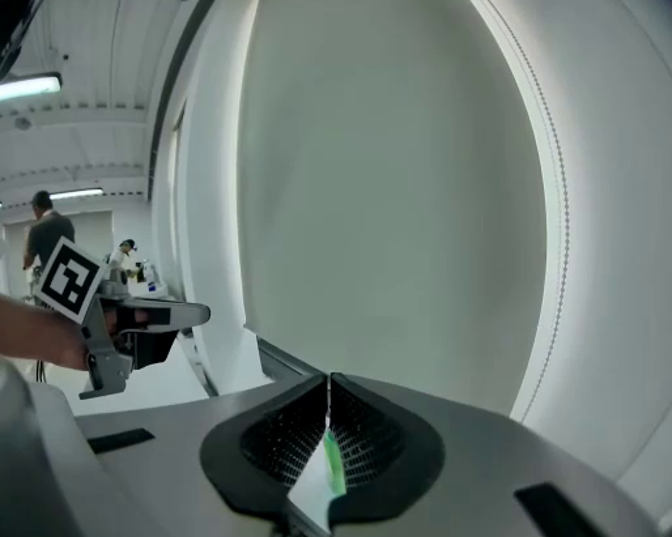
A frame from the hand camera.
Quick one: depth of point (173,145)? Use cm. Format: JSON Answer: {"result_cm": 161}
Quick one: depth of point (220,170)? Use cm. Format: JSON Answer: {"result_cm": 58}
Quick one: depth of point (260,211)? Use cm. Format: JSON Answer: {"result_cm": 52}
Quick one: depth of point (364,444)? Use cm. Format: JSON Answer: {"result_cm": 7}
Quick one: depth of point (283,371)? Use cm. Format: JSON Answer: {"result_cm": 75}
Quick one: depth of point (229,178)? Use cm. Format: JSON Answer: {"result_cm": 60}
